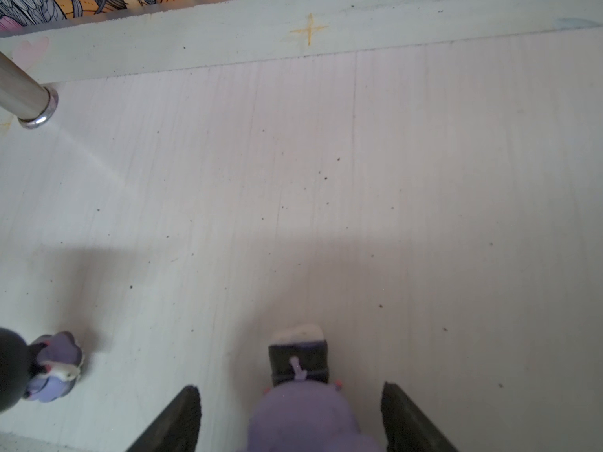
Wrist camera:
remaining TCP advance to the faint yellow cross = 24.0 centimeters.
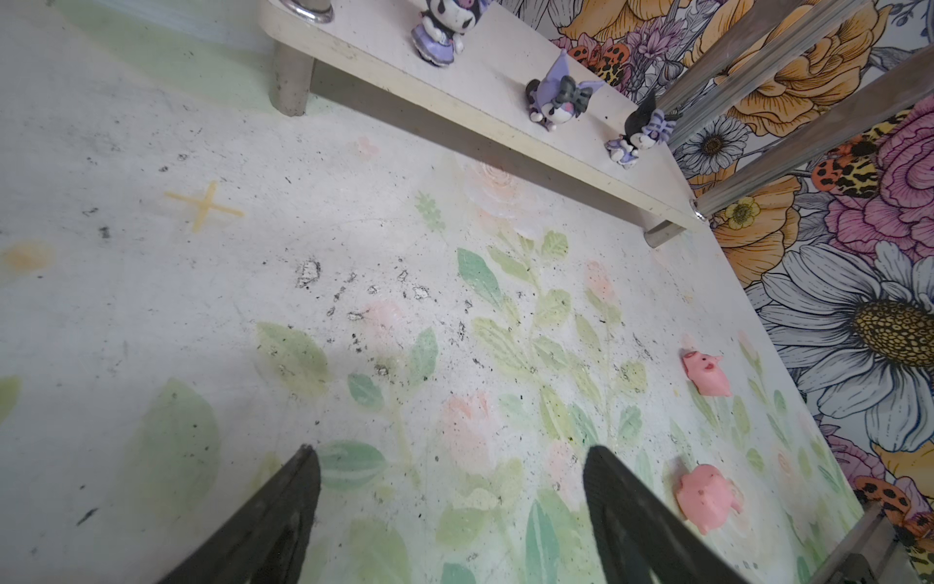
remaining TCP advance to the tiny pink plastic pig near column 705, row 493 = 9.1 centimeters.
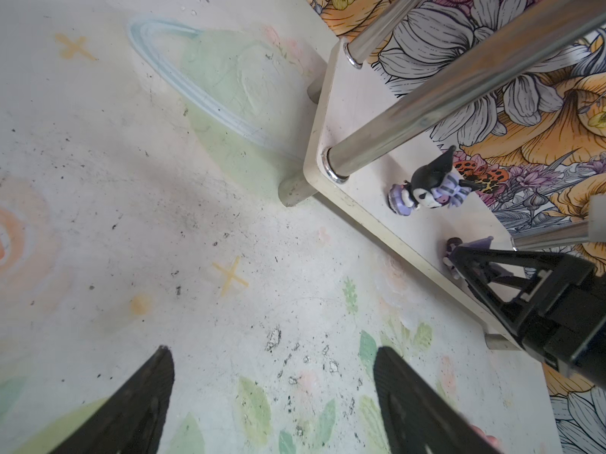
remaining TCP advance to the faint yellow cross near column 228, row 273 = 9.8 centimeters.
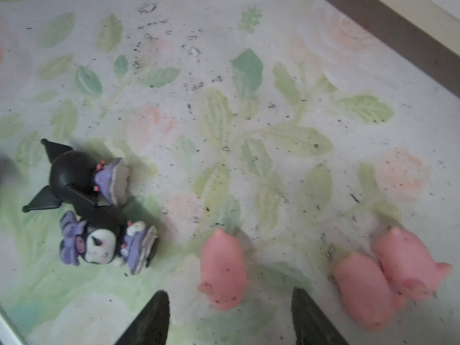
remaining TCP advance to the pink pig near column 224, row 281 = 3.6 centimeters.
